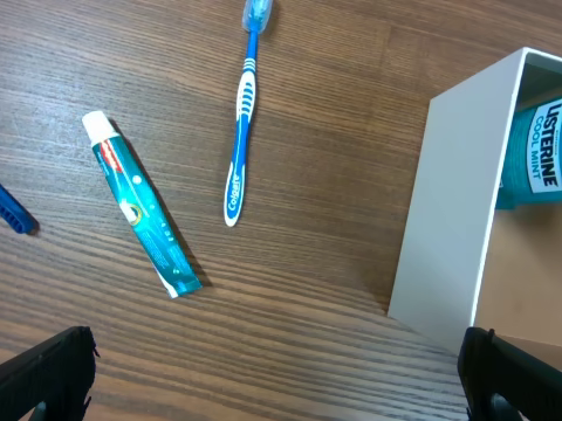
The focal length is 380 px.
1. Should an alarm that triggers when the teal toothpaste tube is left of the gripper in the camera view stay silent?
No.
2. Would the test x > width / 2 evaluate to true for the teal toothpaste tube?
No.
